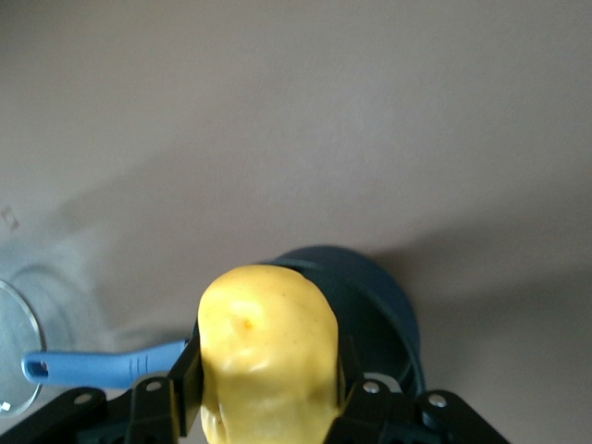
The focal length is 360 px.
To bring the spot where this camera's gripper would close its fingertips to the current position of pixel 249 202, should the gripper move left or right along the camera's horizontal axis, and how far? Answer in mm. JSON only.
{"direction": "left", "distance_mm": 34}

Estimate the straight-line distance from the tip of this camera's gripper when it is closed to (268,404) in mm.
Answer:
38

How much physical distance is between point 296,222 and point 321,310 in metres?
0.180

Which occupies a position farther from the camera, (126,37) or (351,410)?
(126,37)

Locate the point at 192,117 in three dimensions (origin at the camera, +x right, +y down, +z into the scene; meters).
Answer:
(-0.101, -0.102, 0.340)

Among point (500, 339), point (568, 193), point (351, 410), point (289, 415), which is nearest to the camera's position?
point (351, 410)

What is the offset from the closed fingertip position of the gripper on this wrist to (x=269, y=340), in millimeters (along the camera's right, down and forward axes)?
(1, -18, -37)

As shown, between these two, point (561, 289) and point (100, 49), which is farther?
point (100, 49)

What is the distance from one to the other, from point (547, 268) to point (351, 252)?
14.3cm

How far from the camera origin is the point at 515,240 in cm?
26.0

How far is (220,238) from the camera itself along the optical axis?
34.6 cm

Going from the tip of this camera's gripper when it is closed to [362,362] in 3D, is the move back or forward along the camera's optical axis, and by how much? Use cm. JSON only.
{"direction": "forward", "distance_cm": 13.5}

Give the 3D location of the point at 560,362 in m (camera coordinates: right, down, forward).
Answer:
(0.192, 0.102, 0.260)

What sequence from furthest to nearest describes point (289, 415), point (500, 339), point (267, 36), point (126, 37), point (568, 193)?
point (126, 37) → point (267, 36) → point (500, 339) → point (568, 193) → point (289, 415)

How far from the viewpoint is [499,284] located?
26.7cm

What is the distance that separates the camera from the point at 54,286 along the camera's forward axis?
0.432m

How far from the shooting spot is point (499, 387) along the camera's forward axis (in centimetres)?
27.6

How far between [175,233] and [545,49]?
0.342 metres

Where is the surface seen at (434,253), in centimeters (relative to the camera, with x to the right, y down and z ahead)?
(10.7, 2.4, 28.1)

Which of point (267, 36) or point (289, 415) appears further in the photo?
point (267, 36)

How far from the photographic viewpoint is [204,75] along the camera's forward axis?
1.084 feet

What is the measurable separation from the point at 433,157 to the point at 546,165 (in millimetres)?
75

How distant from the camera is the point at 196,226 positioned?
0.354 meters

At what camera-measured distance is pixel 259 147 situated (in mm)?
321

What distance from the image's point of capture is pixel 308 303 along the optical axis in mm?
139

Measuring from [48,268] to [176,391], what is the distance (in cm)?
40.8
